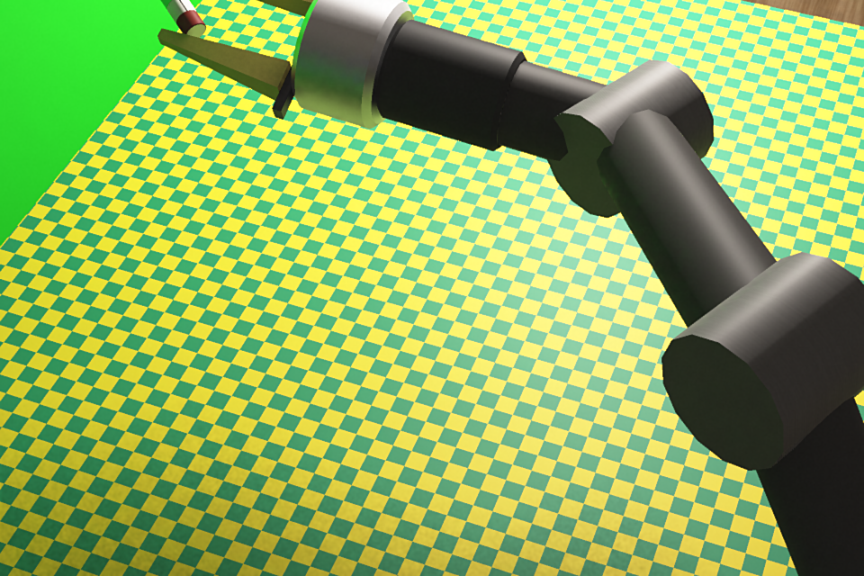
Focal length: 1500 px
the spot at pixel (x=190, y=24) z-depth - 0.888 m.
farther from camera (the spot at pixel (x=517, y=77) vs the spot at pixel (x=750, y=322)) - The spot at pixel (x=517, y=77).
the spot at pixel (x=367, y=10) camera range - 0.848 m.
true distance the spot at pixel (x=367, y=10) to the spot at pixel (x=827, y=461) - 0.381 m.
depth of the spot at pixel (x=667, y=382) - 0.637 m.
